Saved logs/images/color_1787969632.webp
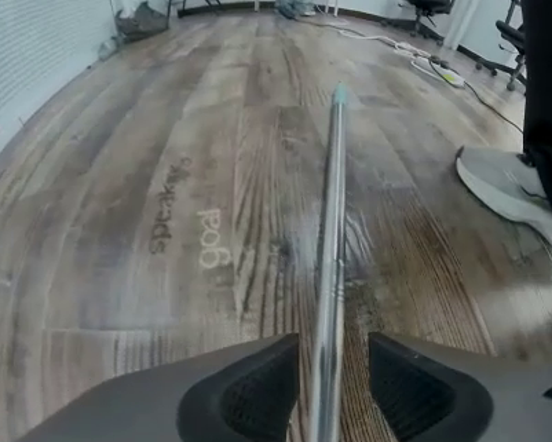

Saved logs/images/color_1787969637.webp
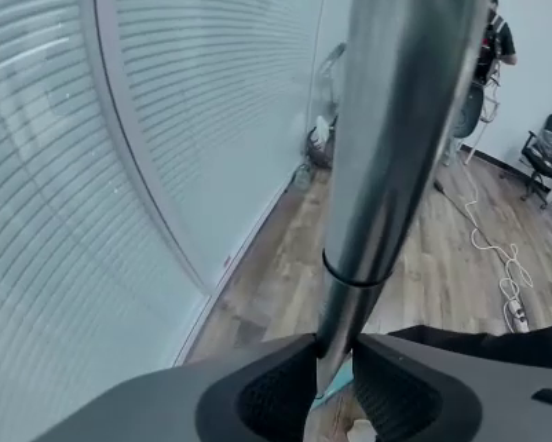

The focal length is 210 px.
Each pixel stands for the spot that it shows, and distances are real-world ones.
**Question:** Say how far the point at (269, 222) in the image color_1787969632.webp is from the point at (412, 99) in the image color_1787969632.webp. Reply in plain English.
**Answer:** Straight line: 0.400 meters.

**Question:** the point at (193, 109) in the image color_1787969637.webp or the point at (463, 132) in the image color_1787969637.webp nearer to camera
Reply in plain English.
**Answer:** The point at (193, 109) in the image color_1787969637.webp is nearer.

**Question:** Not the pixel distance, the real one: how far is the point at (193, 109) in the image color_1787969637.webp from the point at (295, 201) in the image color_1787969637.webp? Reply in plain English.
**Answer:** It comes to 0.716 meters.

